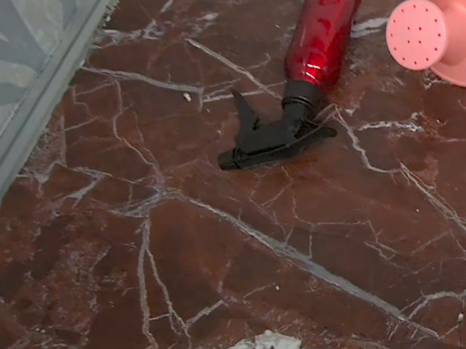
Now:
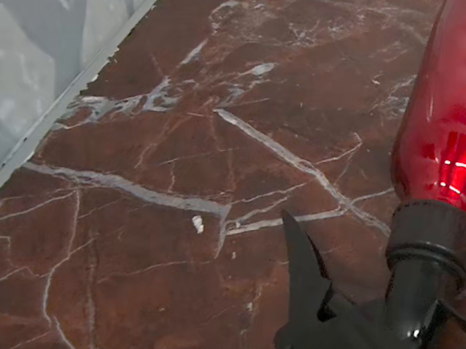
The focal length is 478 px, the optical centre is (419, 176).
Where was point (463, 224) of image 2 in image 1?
[316, 90]
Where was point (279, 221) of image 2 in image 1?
[230, 95]
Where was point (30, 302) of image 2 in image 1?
[107, 131]
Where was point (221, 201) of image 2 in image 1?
[198, 86]
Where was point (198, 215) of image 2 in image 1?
[186, 93]
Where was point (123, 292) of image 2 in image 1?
[155, 127]
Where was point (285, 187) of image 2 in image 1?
[231, 80]
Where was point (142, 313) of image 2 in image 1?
[167, 135]
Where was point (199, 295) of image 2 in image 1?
[194, 127]
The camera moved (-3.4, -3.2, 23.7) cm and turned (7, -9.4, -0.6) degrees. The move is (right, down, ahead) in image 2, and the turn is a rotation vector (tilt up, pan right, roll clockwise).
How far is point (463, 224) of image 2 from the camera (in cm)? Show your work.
Match in image 1: (316, 90)
Lens distortion: small, but non-square pixels can throw off triangulation
Estimated depth ≈ 15.7 cm
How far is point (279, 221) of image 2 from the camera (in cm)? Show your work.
Match in image 1: (230, 95)
Lens distortion: small, but non-square pixels can throw off triangulation
Estimated depth ≈ 20.1 cm
